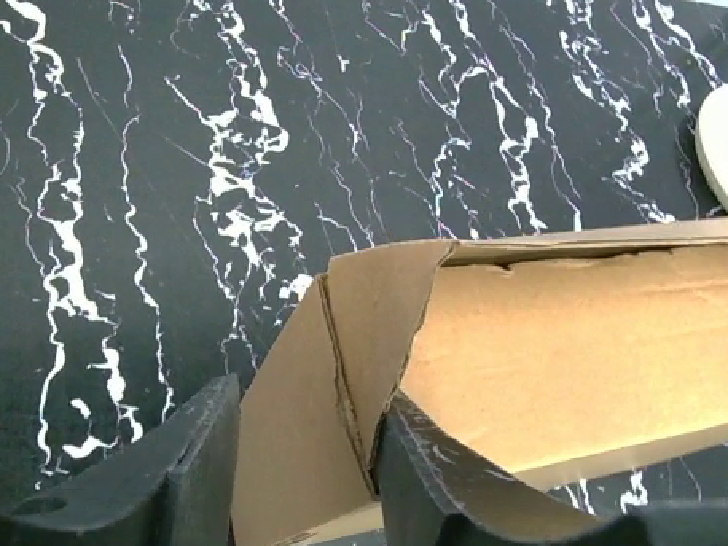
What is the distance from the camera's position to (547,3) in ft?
1.999

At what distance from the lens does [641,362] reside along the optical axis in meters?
0.205

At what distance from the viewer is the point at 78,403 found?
0.963 feet

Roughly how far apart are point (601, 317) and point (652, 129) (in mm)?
427

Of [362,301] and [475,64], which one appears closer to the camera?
[362,301]

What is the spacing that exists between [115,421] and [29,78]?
22.3 cm

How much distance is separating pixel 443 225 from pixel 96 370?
24.4 cm

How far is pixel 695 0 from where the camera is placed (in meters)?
0.712

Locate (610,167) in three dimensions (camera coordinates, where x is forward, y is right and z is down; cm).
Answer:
(52.5, 19.9, -8.4)

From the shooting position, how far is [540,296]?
199mm

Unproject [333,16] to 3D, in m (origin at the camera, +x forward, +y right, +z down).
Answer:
(0.496, -0.024, -0.199)

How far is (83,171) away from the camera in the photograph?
356mm

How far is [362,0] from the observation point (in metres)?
0.518

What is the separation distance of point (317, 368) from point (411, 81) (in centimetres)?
37.1

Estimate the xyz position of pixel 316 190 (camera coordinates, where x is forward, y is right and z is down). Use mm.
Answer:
(409, -32, -53)

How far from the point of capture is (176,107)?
1.318ft

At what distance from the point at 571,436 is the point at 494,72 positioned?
0.413 meters

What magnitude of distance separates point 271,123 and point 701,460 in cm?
36.2

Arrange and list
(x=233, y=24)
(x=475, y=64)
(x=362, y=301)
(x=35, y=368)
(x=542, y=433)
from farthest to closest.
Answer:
(x=475, y=64)
(x=233, y=24)
(x=35, y=368)
(x=542, y=433)
(x=362, y=301)

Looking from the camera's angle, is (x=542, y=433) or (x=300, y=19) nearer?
(x=542, y=433)

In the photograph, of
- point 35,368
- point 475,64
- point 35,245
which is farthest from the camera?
point 475,64

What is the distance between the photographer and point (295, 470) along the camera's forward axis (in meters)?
0.186

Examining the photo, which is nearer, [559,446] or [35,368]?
[559,446]
